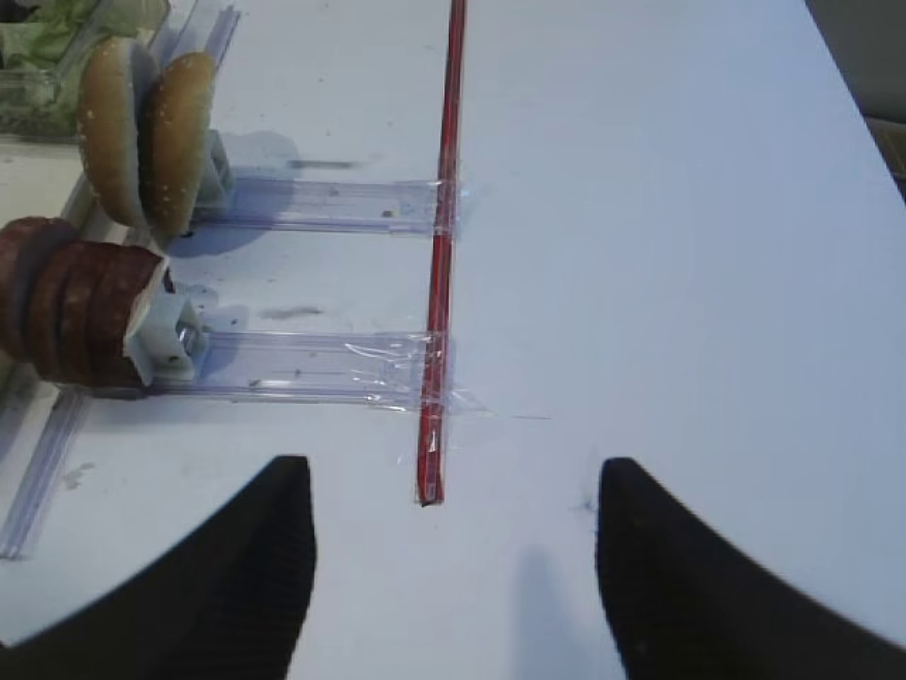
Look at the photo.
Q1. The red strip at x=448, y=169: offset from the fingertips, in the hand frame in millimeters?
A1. 3 mm left; 4 mm up; 324 mm forward

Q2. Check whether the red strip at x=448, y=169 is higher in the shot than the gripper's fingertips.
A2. yes

